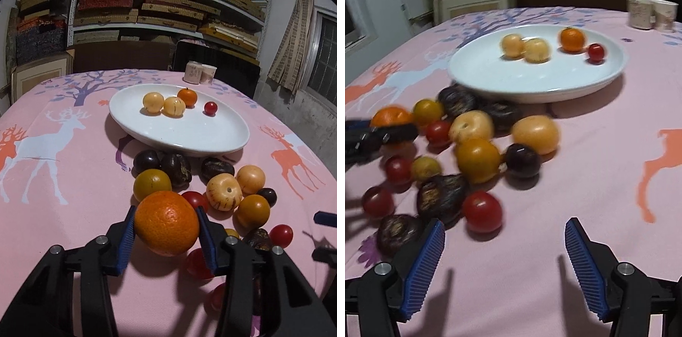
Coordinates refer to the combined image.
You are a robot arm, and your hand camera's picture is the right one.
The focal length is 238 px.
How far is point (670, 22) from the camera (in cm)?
41.2
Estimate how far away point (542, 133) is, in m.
0.199
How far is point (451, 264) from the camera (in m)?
0.154
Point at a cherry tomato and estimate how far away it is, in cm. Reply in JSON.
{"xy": [483, 211], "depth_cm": 15.4}
